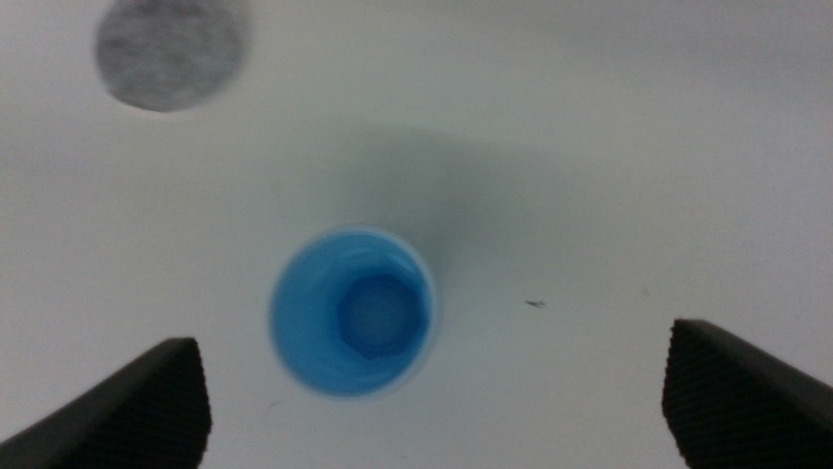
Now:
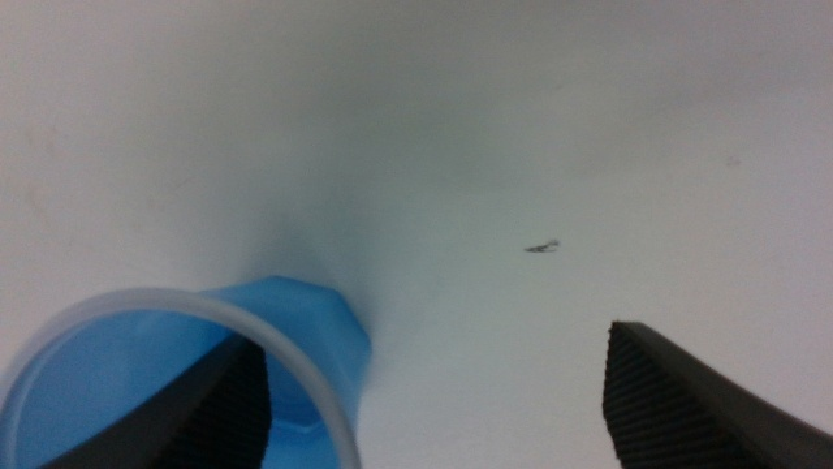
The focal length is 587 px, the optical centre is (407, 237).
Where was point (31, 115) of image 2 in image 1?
[302, 155]
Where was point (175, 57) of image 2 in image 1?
[388, 154]
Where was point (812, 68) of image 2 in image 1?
[713, 274]
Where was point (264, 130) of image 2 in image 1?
[420, 205]
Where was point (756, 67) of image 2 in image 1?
[684, 263]
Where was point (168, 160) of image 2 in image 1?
[363, 202]
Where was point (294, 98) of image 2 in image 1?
[442, 195]
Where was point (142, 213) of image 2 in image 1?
[338, 224]
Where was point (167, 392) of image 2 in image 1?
on the gripper
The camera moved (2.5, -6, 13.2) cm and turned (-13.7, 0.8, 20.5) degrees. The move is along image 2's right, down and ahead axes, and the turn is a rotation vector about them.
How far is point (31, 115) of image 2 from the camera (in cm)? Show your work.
Same point in image 1: (302, 155)
Lens distortion: small
Without the rotation = (302, 155) rotated by (13.7, -0.8, -20.5) degrees = (238, 54)
Parallax in x = 238 - 31 = 207 px
Pixels from centre = 238 - 407 = -169 px
Depth = (focal length * move right - pixels from centre * move ahead) / parallax = (587 * 2.5 - (-169) * 13.2) / 207 = (1467.5 - (-2230.8)) / 207 = 3698.3 / 207 = 17.9 cm
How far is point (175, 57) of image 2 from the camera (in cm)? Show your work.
Same point in image 1: (388, 154)
Lens distortion: small
Without the rotation = (388, 154) rotated by (13.7, -0.8, -20.5) degrees = (323, 20)
Parallax in x = 323 - 175 = 148 px
Pixels from centre = 323 - 407 = -84 px
Depth = (focal length * move right - pixels from centre * move ahead) / parallax = (587 * 2.5 - (-84) * 13.2) / 148 = (1467.5 - (-1108.8)) / 148 = 2576.3 / 148 = 17.4 cm
